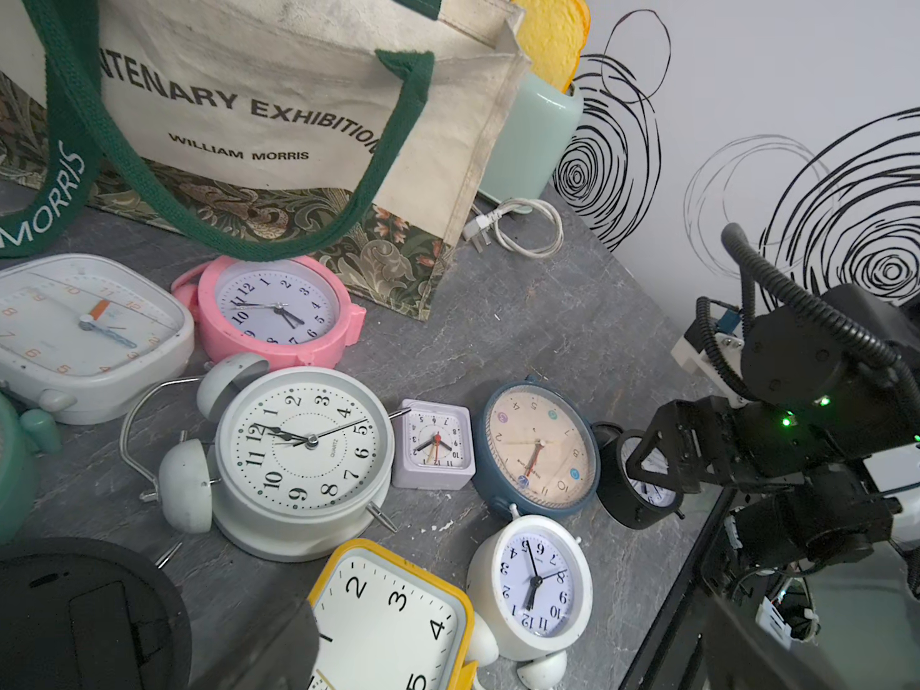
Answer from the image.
Prompt: Where is the small black twin-bell alarm clock at (636, 485) left-right relative to the gripper fingers, and how far?
Response: Approximately 11.9 cm right.

Prompt: Can you tell how far the small black twin-bell alarm clock at (636, 485) is from the camera?
Response: 39.7 cm from the camera.

Prompt: I need the approach-axis distance from the fingertips to the yellow square clock at (389, 645).
Response: Around 9.0 cm to go.

Prompt: What is the cream canvas bag at (277, 108)'s position relative to the fingertips, in the tool frame?
Response: Head 14.3 cm left, 11.0 cm up and 23.7 cm forward.

Prompt: Figure out whether the yellow square clock at (389, 645) lies left or right of the hand.
Response: Left, I think.

